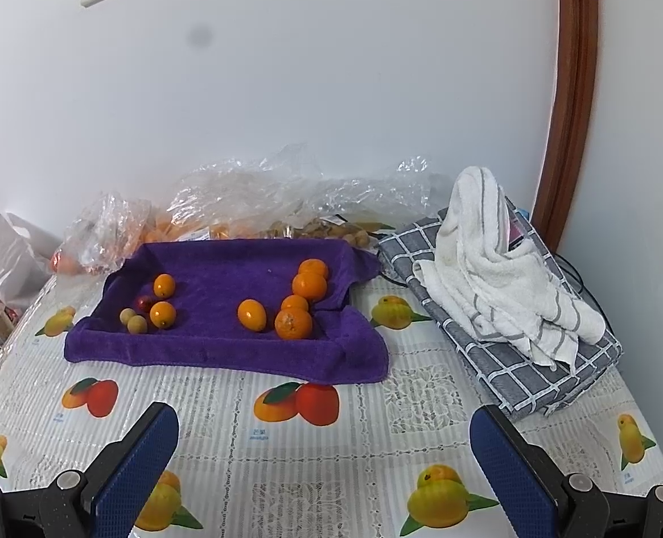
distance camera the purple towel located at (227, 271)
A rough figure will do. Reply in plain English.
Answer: 50 cm from the camera.
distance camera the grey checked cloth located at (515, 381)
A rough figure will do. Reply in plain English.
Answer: 30 cm from the camera.
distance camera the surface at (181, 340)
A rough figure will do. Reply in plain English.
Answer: 34 cm from the camera.
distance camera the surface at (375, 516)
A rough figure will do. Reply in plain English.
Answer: 22 cm from the camera.
